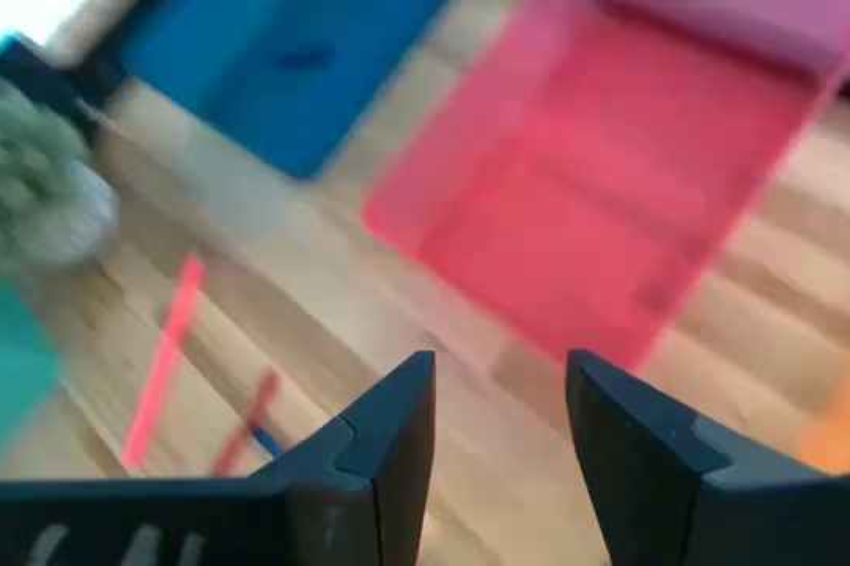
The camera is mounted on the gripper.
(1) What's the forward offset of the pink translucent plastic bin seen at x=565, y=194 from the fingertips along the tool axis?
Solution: 25.5cm
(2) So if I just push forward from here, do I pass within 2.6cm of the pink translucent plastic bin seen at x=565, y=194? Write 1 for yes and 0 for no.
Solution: 0
